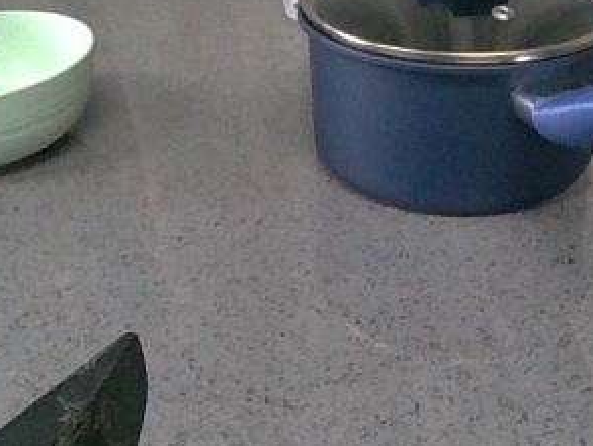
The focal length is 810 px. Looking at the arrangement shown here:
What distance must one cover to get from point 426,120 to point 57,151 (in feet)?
0.735

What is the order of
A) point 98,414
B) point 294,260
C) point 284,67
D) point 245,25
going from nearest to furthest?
point 98,414 → point 294,260 → point 284,67 → point 245,25

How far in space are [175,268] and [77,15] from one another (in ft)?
1.233

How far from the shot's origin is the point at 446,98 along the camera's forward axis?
0.353 meters

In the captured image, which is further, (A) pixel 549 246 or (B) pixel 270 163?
(B) pixel 270 163

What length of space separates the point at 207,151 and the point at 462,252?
16.8 centimetres

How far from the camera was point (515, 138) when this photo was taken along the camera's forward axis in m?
0.364

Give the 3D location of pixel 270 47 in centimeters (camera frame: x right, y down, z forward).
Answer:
(-1.9, -12.9, 59.3)

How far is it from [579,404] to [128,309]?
189mm

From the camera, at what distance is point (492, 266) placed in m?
0.361

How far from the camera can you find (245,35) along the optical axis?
24.39 inches

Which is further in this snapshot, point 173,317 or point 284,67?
point 284,67

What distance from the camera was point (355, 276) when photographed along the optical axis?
0.363m

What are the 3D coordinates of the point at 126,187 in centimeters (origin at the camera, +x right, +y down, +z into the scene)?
(-8.9, -1.9, 44.0)

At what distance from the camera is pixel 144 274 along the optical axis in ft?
1.228

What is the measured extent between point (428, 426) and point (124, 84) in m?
0.351

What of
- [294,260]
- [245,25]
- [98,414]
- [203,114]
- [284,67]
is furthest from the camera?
[245,25]

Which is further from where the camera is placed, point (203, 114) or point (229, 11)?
point (229, 11)

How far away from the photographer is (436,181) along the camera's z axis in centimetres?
38.4

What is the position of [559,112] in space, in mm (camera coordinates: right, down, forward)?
(109, -46, 322)

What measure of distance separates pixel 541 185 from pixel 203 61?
0.926ft

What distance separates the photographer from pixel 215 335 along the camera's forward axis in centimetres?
33.7

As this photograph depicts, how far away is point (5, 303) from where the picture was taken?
0.365m
